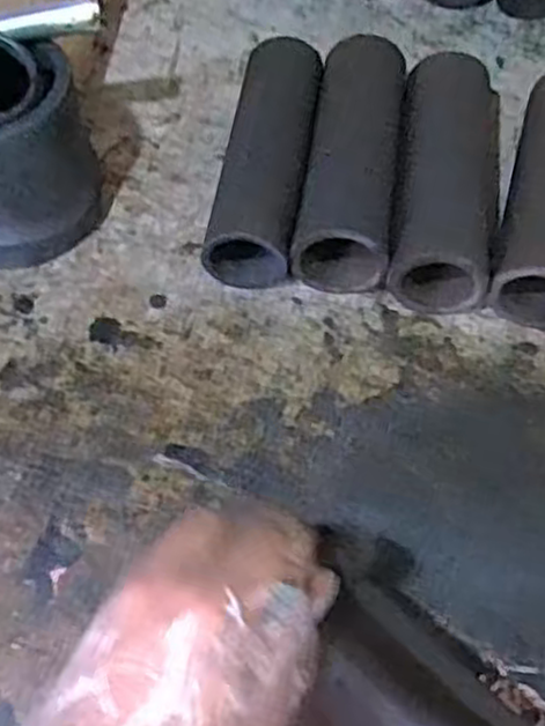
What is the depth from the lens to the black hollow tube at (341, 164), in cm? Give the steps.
Edge pixels: (361, 35), (335, 292)
True span across the view ≈ 16.9 cm
Span in pixels = √((361 - 335)² + (292 - 35)²) = 258 px
Focal length ≈ 850 px
Distance = focal length · true span / span in pixels = 850 · 16.9 / 258 = 55.7 cm
